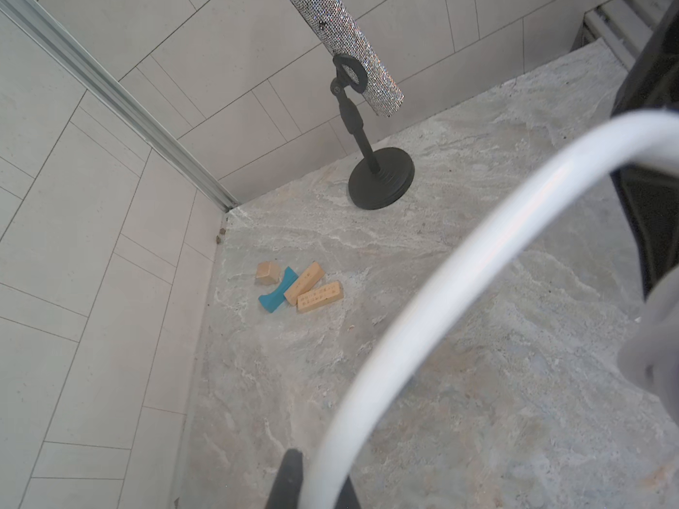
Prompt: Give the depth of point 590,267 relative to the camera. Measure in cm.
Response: 37.9 cm.

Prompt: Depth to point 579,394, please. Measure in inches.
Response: 12.9 in.

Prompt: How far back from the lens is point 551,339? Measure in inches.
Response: 14.2 in.

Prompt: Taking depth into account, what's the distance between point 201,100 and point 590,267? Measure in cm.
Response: 65.3 cm.

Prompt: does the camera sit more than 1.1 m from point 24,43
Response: No.

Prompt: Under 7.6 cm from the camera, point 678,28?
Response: No.

